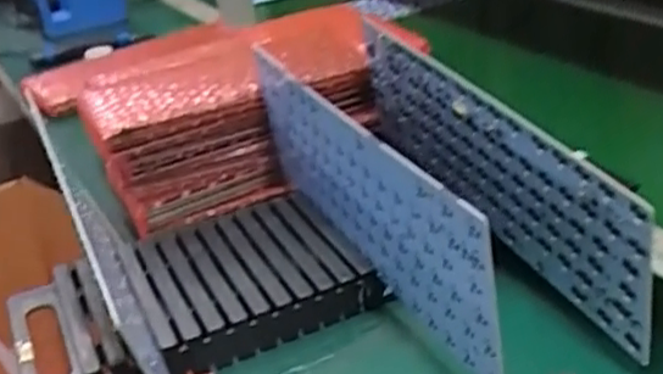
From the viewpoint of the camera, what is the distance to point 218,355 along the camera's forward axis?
51.3cm

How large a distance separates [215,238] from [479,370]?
235 mm

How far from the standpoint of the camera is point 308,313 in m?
0.533

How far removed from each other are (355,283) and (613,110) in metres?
0.861

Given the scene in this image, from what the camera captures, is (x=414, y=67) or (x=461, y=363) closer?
(x=461, y=363)

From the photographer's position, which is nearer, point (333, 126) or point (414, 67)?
point (333, 126)

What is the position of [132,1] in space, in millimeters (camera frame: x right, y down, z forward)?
(-366, -341, 1466)

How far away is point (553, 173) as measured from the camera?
1.513 feet

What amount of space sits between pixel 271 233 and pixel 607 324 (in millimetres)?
260

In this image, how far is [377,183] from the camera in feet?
1.599

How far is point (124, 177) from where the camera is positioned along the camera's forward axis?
63.5 centimetres

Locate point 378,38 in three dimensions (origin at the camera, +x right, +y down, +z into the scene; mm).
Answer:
(37, -117, 622)

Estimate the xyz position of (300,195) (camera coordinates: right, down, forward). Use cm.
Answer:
(-2.5, 0.7, 64.0)

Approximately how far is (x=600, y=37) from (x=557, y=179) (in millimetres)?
766

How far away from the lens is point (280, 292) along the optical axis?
0.530m

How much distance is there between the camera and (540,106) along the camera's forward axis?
129.7cm

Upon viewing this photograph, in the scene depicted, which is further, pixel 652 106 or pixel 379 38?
pixel 652 106

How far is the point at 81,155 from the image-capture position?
853mm

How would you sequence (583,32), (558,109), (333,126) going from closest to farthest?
(333,126), (583,32), (558,109)

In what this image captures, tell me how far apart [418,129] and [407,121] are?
0.087ft

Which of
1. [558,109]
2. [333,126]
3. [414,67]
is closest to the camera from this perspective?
[333,126]

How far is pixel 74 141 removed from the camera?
89.8 centimetres
